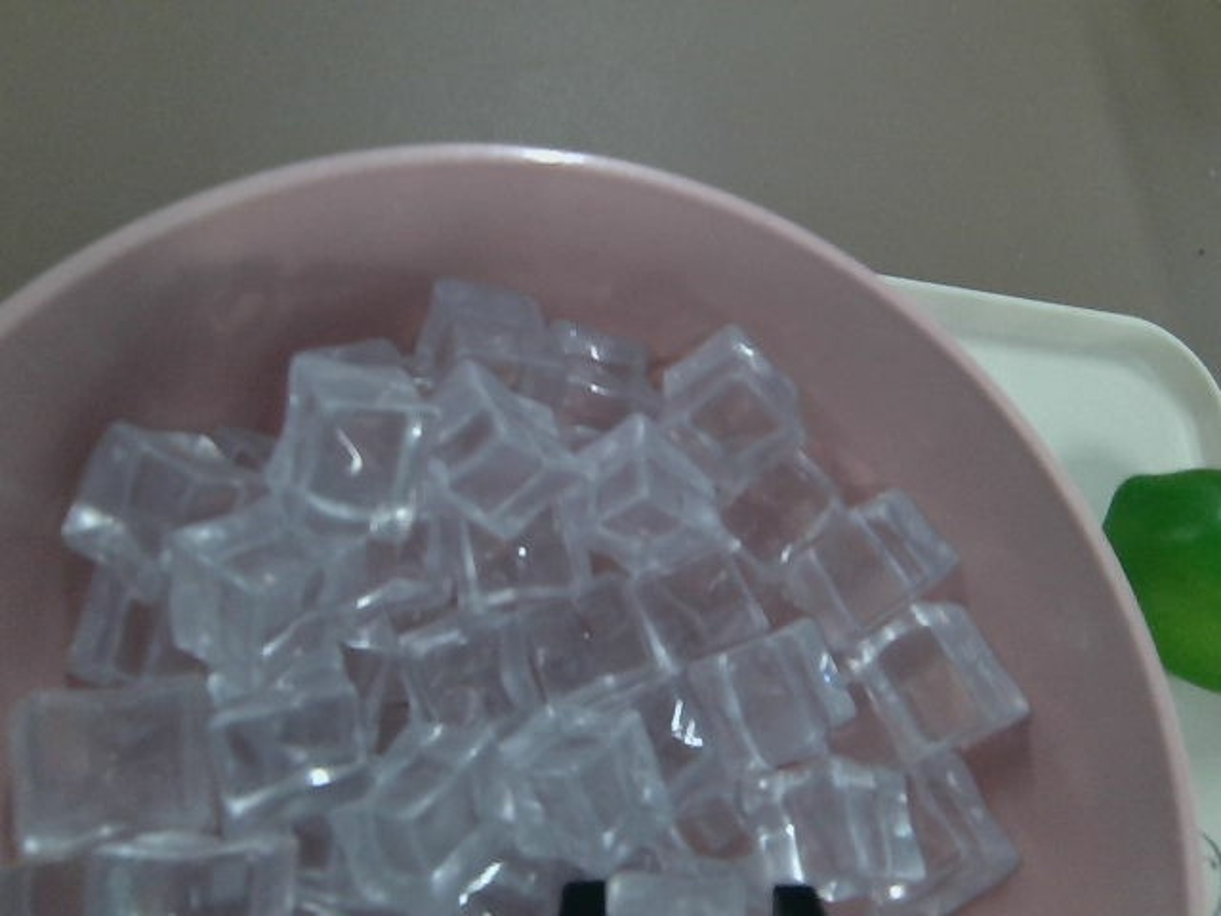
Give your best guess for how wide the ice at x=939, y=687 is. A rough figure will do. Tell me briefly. Close to 1 inch.
